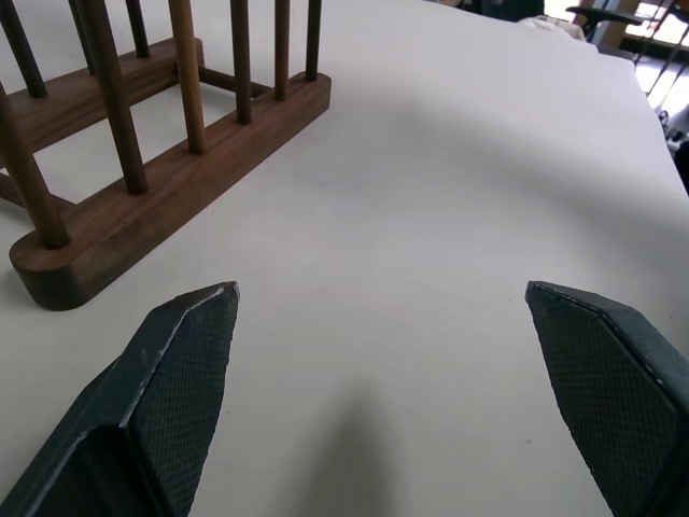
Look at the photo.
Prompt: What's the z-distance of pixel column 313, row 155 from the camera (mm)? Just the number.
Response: 238

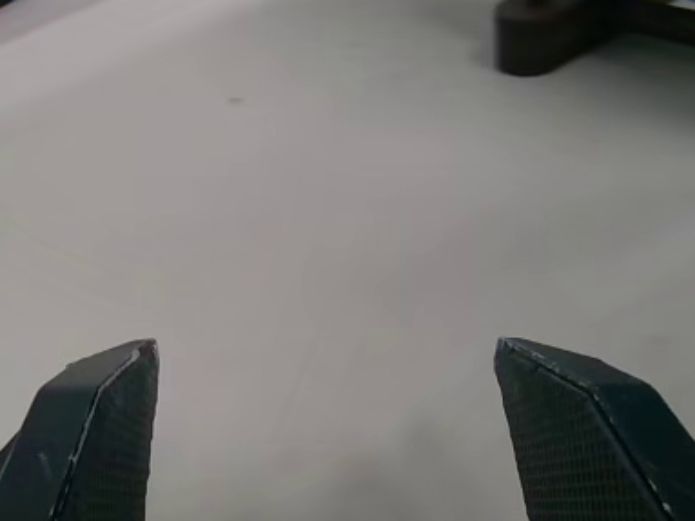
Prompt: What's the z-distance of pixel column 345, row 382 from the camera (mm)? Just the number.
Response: 144

